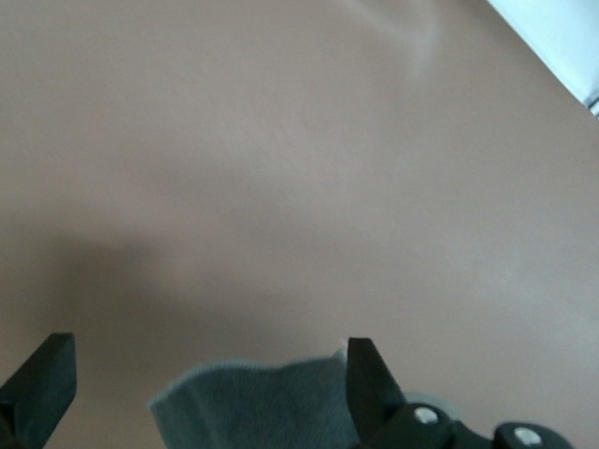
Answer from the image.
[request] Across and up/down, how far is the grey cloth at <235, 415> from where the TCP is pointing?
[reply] Right: 8 mm; down: 53 mm.
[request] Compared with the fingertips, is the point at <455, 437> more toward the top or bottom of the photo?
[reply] Bottom.
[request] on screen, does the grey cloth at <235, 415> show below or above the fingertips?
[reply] Below.
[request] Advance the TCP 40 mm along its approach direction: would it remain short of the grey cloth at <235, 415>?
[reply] Yep.
